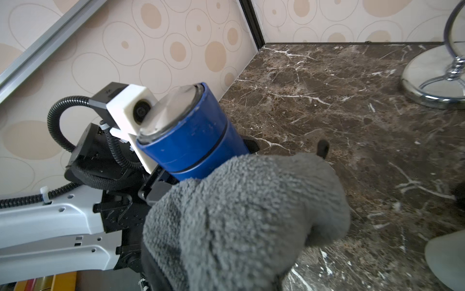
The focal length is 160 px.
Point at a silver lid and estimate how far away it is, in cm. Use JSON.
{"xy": [151, 131], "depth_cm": 10.6}
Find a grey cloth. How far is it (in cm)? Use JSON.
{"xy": [244, 251], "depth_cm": 6.0}
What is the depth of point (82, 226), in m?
0.248
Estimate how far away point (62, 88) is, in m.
0.422
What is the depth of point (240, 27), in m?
0.680
